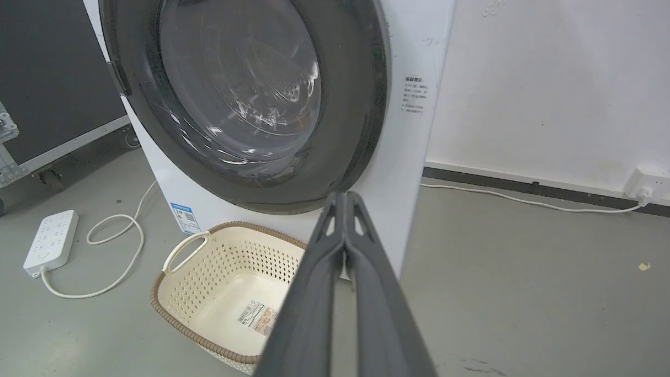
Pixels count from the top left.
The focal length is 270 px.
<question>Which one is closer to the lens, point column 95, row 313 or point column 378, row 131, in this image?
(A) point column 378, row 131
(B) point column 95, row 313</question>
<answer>A</answer>
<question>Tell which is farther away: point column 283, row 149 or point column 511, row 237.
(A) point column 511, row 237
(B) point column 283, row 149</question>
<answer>A</answer>
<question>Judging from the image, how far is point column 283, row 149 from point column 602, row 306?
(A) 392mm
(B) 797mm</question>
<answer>B</answer>
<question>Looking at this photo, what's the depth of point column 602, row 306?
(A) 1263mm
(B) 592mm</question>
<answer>B</answer>
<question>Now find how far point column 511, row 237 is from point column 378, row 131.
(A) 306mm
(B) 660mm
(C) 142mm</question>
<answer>B</answer>
